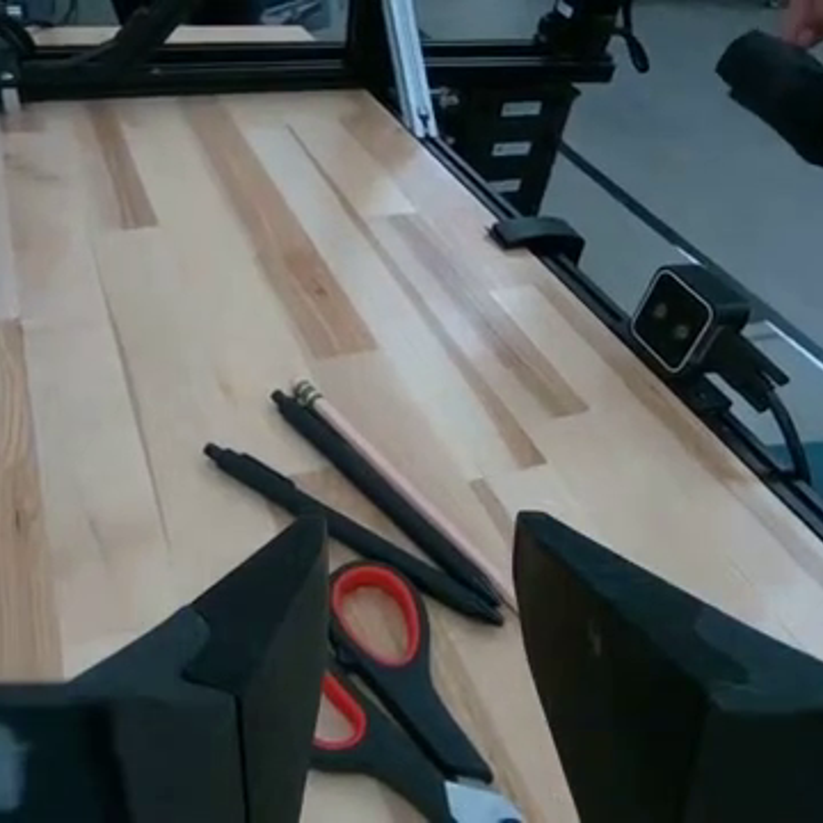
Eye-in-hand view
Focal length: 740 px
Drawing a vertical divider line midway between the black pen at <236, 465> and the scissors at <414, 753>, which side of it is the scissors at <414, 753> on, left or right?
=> Right.
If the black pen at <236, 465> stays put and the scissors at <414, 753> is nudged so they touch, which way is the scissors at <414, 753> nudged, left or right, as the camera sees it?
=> Left.
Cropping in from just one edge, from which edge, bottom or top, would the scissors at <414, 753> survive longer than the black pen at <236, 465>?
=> Top.
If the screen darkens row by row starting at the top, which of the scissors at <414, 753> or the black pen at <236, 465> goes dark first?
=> The black pen.
